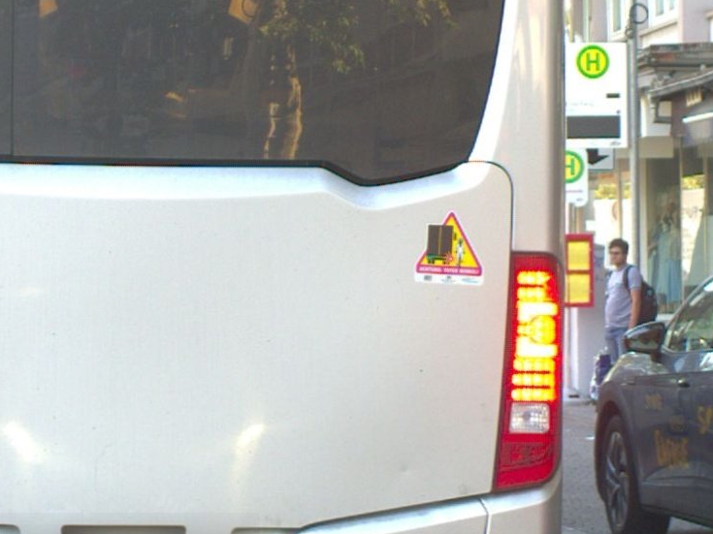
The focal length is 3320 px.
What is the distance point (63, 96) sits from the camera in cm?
919

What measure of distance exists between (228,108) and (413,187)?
559mm

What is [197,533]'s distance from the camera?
9.21 metres

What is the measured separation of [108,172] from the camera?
9.22 metres

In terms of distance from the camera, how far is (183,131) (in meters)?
9.21

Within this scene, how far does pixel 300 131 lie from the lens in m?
9.23

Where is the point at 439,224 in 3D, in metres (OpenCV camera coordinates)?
(0.23, -0.12, 9.24)

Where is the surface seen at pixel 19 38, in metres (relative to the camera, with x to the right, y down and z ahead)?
(-0.93, -0.63, 9.14)

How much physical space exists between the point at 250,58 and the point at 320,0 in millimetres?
258

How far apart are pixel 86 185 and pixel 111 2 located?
51 centimetres

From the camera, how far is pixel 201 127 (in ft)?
30.2

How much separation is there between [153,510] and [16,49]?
133 centimetres

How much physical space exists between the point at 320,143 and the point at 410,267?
426 millimetres

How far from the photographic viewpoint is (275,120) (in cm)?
922

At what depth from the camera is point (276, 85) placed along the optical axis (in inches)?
363

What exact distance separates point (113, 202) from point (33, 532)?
94 centimetres

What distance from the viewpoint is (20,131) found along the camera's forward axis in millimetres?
9143

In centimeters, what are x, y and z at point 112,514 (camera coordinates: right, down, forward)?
(-68, 68, 920)
